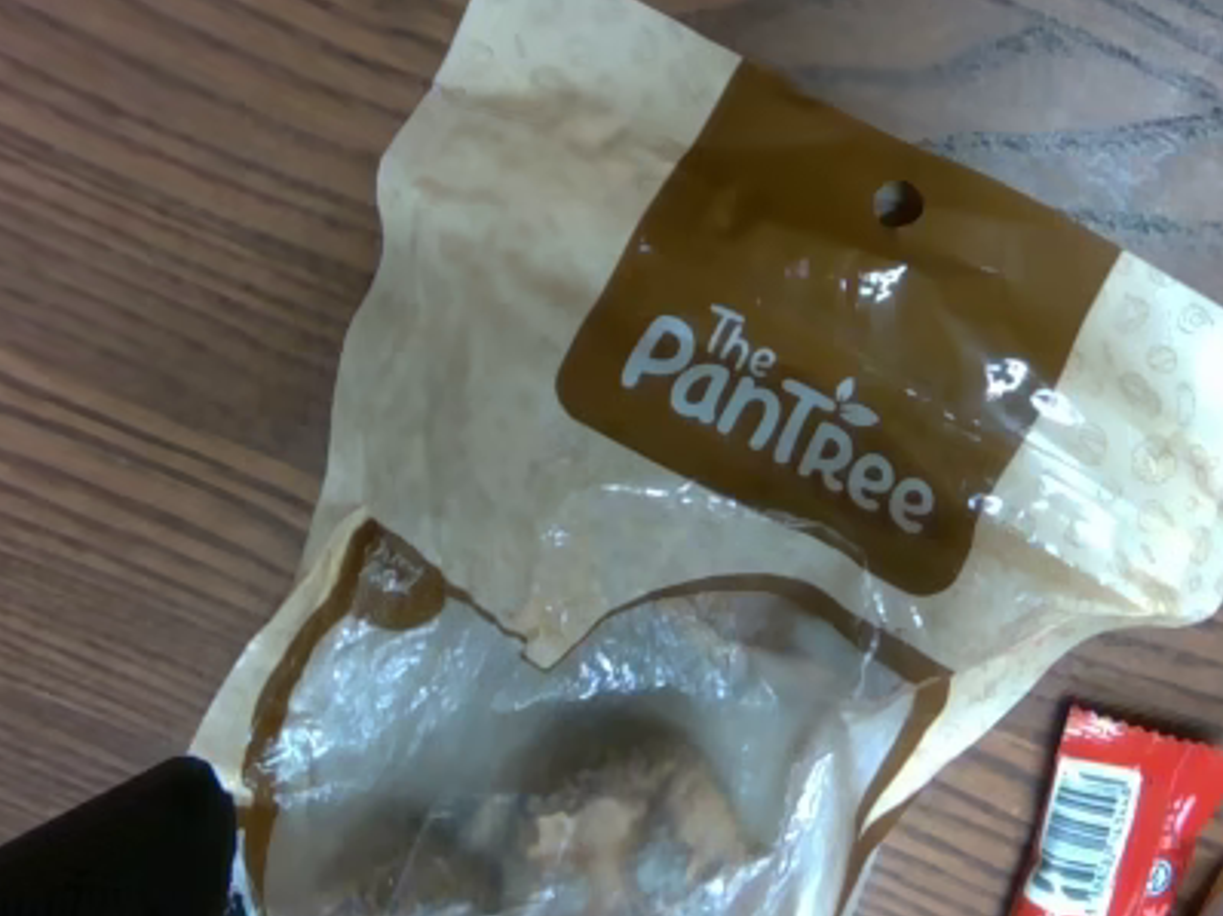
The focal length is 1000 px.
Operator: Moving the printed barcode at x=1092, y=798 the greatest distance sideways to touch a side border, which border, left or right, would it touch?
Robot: Left
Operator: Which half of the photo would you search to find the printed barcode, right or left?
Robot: Right
